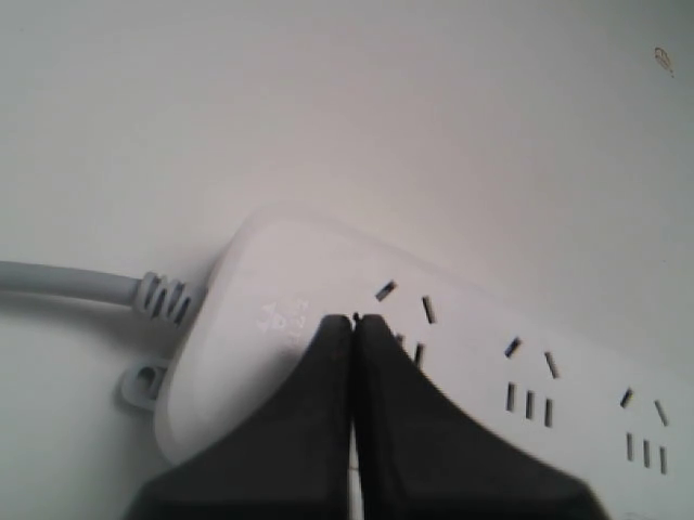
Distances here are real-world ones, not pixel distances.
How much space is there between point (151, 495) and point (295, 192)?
0.454ft

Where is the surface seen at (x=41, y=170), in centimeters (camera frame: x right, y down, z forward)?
(-8.7, -1.9, 15.4)

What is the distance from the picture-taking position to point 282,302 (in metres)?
0.136

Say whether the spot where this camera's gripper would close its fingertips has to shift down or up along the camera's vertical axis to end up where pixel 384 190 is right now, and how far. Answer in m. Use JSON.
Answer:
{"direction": "up", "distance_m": 0.049}

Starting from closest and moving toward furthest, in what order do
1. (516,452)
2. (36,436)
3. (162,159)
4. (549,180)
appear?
(516,452) → (36,436) → (162,159) → (549,180)

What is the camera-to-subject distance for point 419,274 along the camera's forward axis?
0.519 feet

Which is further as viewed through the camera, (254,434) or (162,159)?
(162,159)

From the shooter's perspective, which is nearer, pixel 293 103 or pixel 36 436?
pixel 36 436

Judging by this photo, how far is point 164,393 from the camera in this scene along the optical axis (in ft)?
0.395

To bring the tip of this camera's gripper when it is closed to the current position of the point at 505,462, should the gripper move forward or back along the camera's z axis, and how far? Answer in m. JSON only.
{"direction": "back", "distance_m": 0.058}

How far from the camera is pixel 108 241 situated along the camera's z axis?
15.2cm

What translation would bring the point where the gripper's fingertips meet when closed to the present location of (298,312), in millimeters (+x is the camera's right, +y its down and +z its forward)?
(-14, -12, 17)

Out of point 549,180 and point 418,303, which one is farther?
point 549,180

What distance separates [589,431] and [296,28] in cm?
18.3

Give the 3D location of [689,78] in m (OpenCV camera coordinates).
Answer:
(0.218, -0.100, 0.342)

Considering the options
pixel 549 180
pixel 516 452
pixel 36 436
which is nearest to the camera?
pixel 516 452

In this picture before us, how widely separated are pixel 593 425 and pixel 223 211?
0.426 ft

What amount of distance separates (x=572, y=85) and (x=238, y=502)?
29.2 centimetres

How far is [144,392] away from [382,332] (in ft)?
0.214

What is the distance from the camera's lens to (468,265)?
204 millimetres

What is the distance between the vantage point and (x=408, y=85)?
0.240 meters

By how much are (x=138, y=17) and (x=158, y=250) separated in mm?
91

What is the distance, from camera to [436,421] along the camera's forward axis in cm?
7.4

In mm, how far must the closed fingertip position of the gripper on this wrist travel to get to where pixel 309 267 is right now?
35

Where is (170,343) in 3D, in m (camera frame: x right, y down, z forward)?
(-0.047, 0.029, 0.145)

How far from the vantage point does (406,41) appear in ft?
0.835

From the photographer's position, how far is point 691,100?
331 mm
